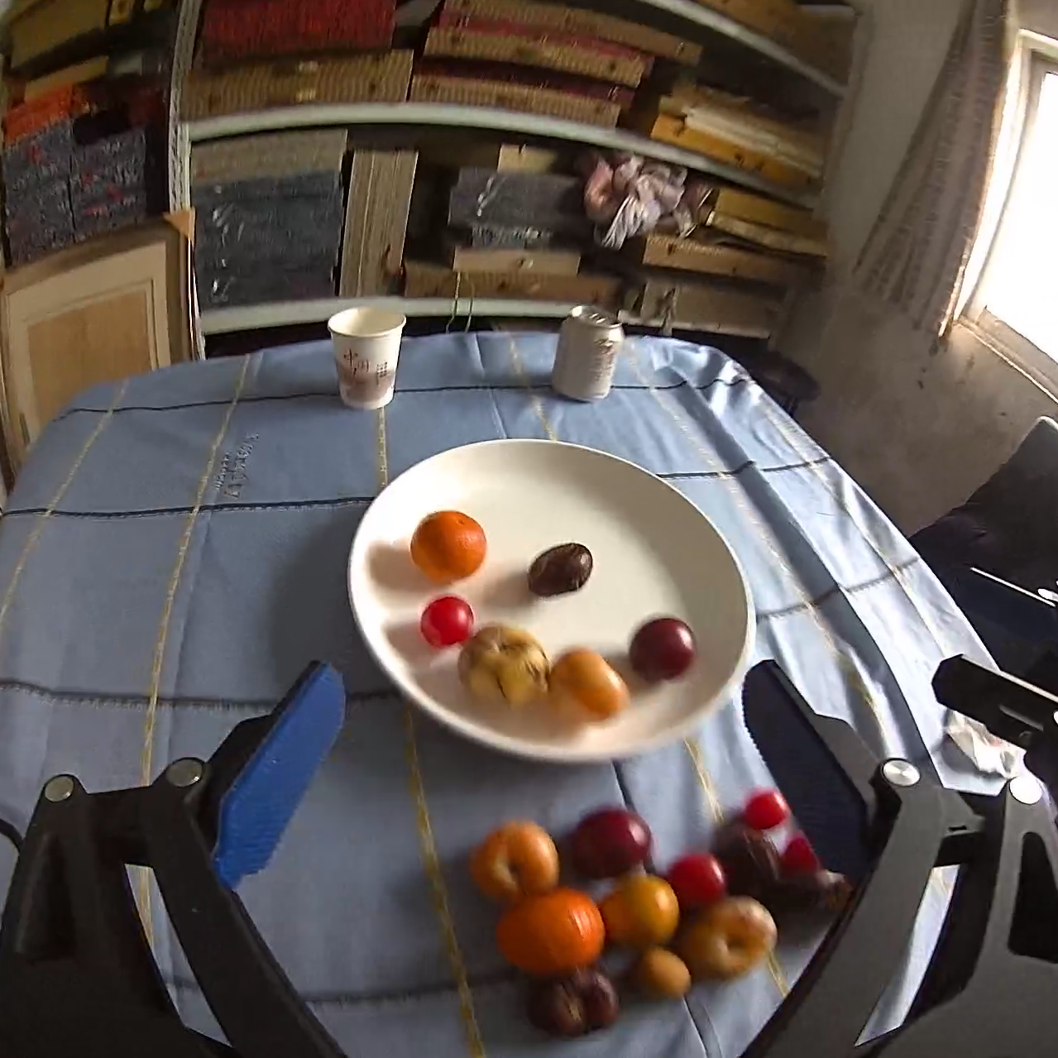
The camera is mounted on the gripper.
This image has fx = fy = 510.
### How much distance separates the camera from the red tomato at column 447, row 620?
26.9 cm

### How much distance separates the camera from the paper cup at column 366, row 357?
41.5 cm

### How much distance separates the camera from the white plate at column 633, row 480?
39.4 cm

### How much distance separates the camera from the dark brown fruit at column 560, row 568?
31.2 cm

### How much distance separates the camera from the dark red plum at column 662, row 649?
27.2 cm

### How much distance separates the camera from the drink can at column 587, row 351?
48.9 cm

